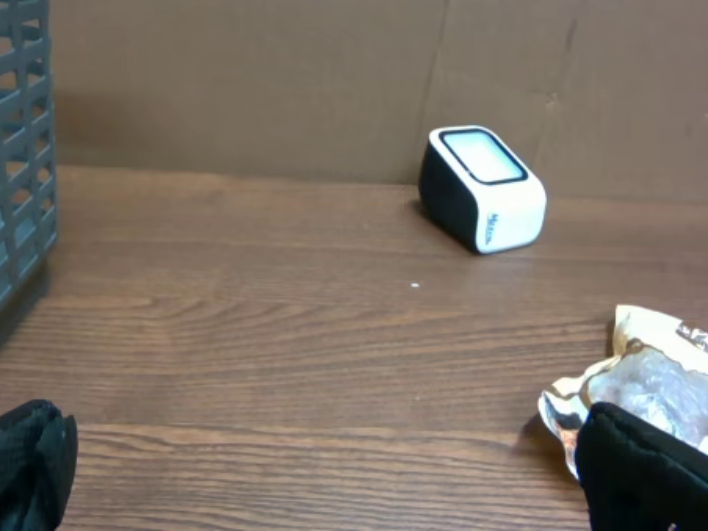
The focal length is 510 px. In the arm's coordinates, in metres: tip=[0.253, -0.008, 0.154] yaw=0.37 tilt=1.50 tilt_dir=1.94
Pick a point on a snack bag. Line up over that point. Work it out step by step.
Snack bag: at (699, 398)
Spot straight below the gripper: below the picture
Offset right in the picture: about 0.249 m
Offset up in the picture: about 0.153 m
Picture right, in the arm's axes = (cos(yaw), sin(yaw)) = (cos(0.37), sin(0.37)) = (0.932, 0.362)
Picture up, in the arm's axes = (-sin(yaw), cos(yaw)) = (-0.362, 0.932)
Move = offset right * picture right + offset up * picture up = 0.249 * (0.932, 0.362) + 0.153 * (-0.362, 0.932) = (0.177, 0.233) m
Goal = tip + move = (0.253, -0.008) + (0.177, 0.233) = (0.430, 0.225) m
Length of the move = sqrt(0.177^2 + 0.233^2) = 0.293 m
Lined up already (within 0.02 m)? 0.293 >= 0.02, so no
